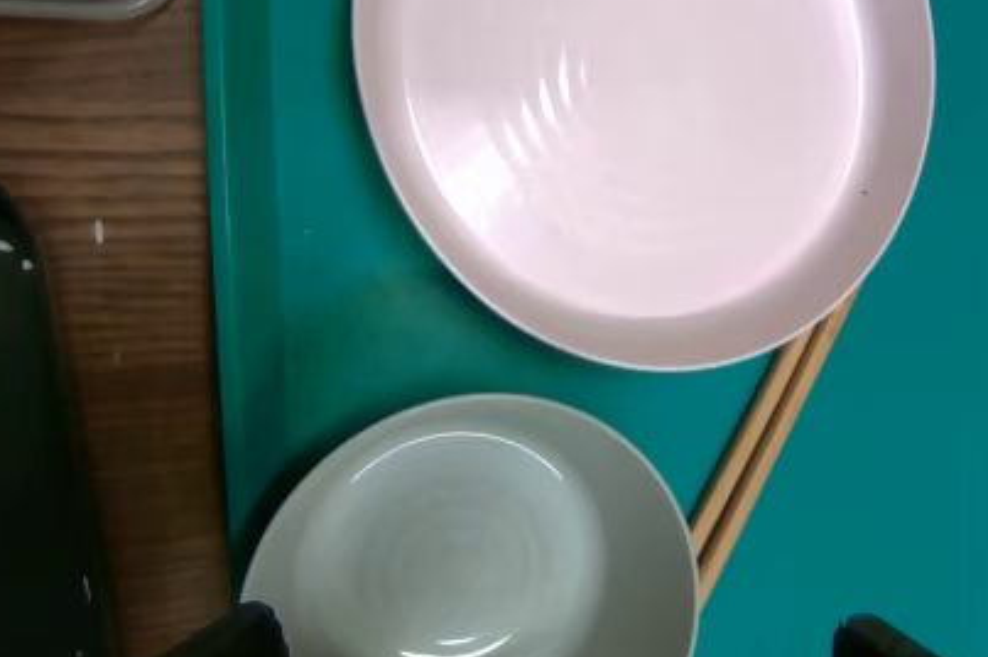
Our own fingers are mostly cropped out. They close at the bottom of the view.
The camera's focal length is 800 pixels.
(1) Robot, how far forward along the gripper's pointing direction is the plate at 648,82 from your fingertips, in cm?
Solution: 19.2 cm
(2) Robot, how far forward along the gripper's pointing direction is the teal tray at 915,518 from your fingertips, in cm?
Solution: 17.3 cm
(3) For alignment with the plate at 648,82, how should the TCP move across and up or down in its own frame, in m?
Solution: right by 0.028 m; up by 0.042 m
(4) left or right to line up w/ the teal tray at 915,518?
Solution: right
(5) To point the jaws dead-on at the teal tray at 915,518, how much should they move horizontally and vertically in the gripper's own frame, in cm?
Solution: right by 13.4 cm; down by 11.1 cm
